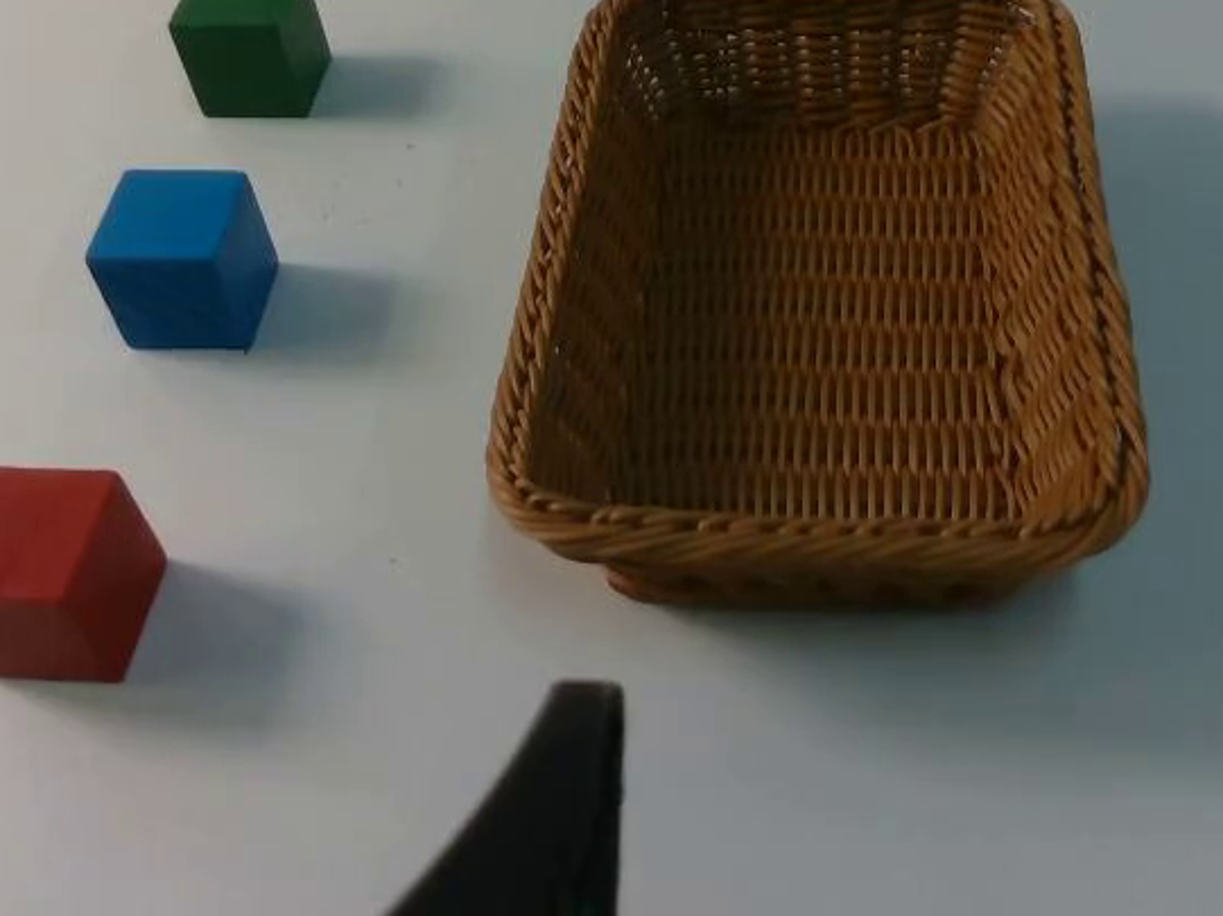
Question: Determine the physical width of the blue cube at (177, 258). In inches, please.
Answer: 3.0 in

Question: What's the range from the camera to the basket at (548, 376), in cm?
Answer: 44.4 cm

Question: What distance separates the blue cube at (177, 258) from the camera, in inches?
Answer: 20.0 in

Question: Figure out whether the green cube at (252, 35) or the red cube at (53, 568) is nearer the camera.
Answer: the red cube

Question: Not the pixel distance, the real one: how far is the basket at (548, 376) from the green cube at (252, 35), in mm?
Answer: 267 mm

